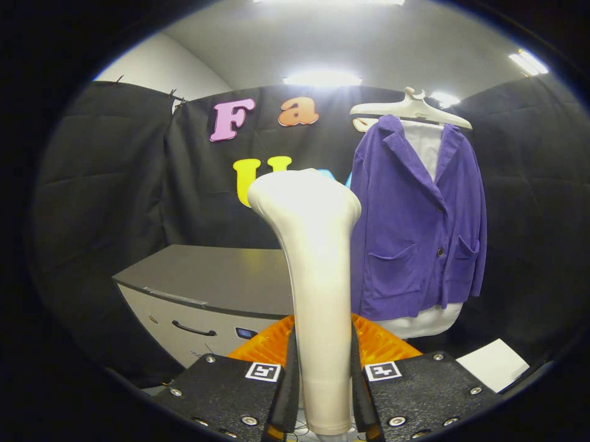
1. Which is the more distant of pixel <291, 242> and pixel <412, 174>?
Pixel <412, 174>
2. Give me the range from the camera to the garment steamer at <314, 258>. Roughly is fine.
5 inches
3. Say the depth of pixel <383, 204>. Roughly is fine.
17 inches
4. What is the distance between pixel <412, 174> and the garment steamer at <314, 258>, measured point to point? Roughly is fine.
16 inches
